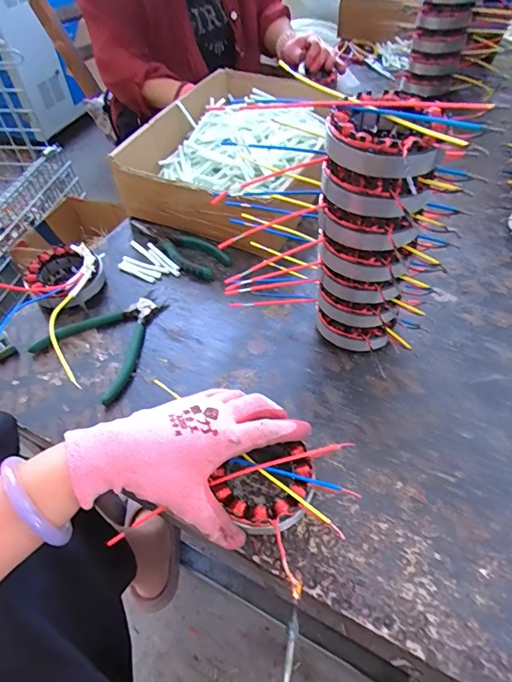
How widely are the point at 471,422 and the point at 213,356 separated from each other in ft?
0.860

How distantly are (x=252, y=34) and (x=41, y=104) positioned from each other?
1139mm

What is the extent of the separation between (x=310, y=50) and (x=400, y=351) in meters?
0.713

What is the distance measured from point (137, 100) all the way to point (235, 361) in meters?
0.683

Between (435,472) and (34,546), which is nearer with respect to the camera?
(34,546)

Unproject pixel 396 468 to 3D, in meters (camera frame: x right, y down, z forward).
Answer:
(0.123, 0.112, 0.375)

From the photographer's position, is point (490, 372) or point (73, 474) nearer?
point (73, 474)

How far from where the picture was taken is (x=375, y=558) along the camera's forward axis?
32.9 cm

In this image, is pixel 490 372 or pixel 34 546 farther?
pixel 490 372

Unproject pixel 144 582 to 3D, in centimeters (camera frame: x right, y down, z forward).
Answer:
(-17.1, 36.9, 65.5)

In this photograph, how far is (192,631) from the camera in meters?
0.775

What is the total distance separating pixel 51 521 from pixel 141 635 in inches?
24.86

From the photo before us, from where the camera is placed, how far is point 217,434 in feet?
1.034

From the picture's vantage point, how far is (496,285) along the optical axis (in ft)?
1.709

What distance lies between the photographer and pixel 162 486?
0.297 m

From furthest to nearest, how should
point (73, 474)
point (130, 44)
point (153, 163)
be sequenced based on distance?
point (130, 44) → point (153, 163) → point (73, 474)

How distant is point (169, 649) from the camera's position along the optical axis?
75.9cm

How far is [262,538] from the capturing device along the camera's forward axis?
1.118 feet

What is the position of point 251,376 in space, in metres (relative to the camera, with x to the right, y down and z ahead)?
(-0.005, 0.037, 0.442)

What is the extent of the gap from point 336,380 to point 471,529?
0.171 metres

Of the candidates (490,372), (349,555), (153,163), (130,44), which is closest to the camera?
(349,555)

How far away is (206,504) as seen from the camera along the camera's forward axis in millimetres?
311

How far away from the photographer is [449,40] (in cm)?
72.6
